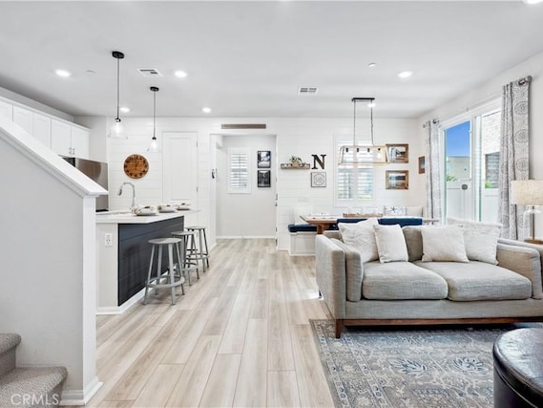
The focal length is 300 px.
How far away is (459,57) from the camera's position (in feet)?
11.7

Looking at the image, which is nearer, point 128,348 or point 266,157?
point 128,348

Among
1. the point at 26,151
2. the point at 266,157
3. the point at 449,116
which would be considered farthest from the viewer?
the point at 266,157

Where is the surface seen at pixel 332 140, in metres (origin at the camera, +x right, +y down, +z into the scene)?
(1.34, -1.38, 6.50)

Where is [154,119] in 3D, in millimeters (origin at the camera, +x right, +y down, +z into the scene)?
(-2463, -1769, 6388)

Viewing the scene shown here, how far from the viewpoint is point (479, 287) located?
242 cm

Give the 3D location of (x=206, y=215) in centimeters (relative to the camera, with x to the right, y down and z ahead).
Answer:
(-139, 25, 652)

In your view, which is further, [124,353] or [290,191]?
[290,191]

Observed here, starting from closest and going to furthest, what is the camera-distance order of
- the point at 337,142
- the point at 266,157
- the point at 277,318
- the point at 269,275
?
the point at 277,318 → the point at 269,275 → the point at 337,142 → the point at 266,157

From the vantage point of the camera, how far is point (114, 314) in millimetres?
3059

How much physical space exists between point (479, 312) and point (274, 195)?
619 centimetres

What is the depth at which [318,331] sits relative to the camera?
2.61 metres

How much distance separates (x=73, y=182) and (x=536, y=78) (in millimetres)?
4827

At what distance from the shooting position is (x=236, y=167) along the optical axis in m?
8.28

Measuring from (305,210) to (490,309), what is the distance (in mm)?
4146

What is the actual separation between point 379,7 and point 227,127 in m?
4.34

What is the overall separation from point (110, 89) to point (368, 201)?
5.29m

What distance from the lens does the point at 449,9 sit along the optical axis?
2.59 meters

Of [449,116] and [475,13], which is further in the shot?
[449,116]

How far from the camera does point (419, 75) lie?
414cm

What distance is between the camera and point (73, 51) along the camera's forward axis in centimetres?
347

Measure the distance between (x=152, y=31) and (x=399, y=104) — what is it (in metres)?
4.35

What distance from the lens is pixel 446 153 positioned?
5.69m
